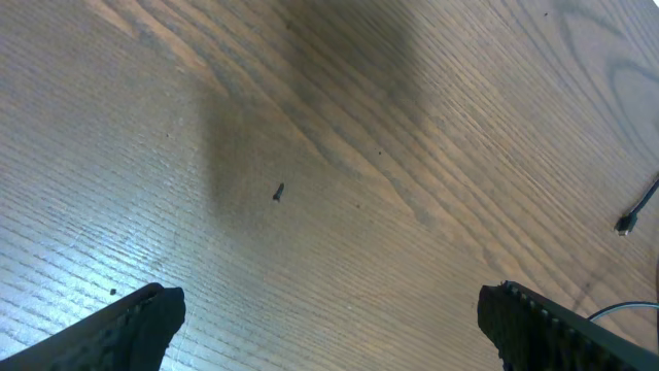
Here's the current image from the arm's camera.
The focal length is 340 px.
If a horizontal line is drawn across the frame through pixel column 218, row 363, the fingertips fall above it.
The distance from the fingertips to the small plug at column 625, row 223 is 40.5 cm.
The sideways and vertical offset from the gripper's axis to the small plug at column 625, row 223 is 31.3 cm right and 11.8 cm down.
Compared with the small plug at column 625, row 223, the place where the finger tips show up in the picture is lower.
